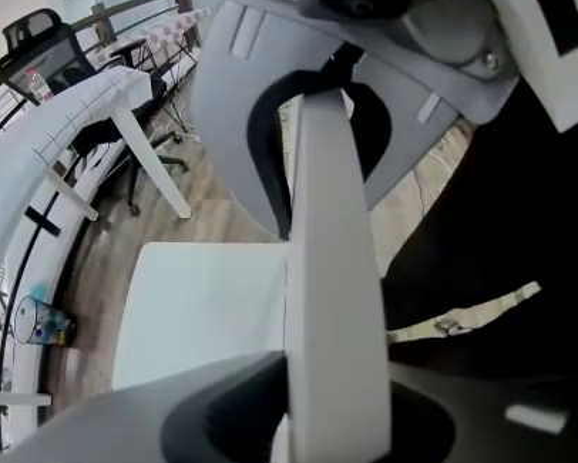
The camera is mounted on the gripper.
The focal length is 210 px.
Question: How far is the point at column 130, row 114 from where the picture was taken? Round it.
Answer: 58cm

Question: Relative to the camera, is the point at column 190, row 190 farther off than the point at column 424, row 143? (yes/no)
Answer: yes

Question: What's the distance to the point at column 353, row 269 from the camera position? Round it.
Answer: 6cm

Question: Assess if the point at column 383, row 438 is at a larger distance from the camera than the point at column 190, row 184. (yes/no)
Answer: no

